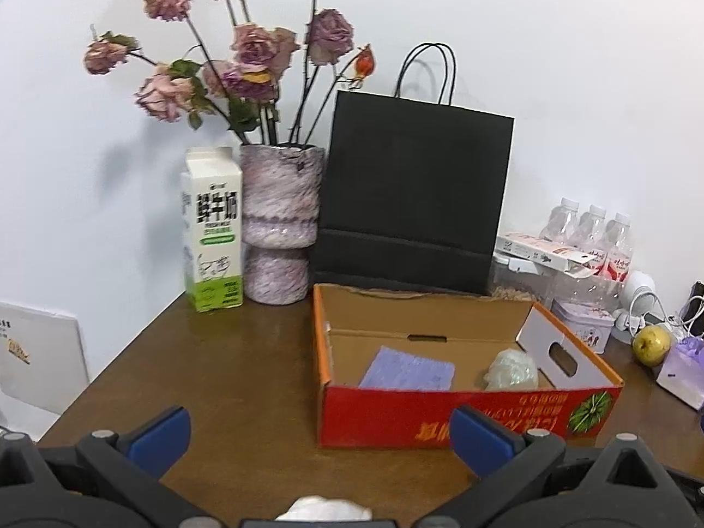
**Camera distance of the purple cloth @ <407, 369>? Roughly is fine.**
The purple cloth @ <407, 369> sits about 474 mm away.

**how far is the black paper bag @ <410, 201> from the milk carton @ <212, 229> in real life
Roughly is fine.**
Looks like 276 mm.

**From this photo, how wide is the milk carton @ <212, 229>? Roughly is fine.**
That'd be about 79 mm.

